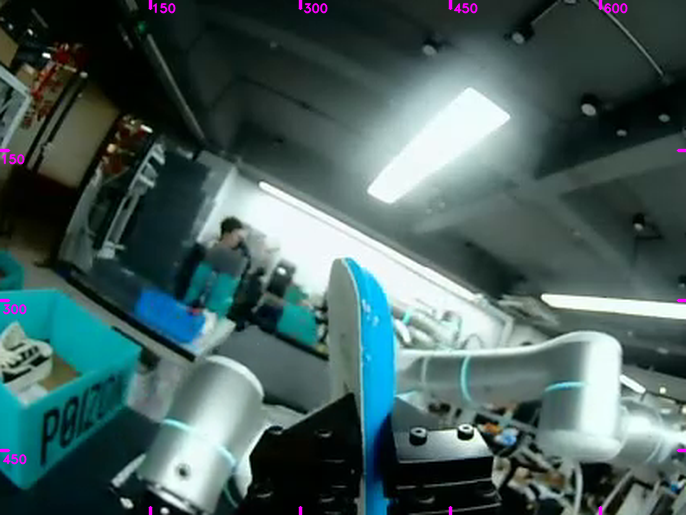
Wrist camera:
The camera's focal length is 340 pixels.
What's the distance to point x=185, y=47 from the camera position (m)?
2.96
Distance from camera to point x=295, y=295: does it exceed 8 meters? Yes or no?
no
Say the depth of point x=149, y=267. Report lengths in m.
1.96
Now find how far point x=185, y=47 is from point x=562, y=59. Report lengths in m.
3.56
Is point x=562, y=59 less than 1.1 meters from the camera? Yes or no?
no
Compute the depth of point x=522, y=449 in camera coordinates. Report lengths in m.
1.77
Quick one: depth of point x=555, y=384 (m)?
0.39
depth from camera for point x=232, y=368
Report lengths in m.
0.39
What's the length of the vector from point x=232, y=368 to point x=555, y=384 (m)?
0.44
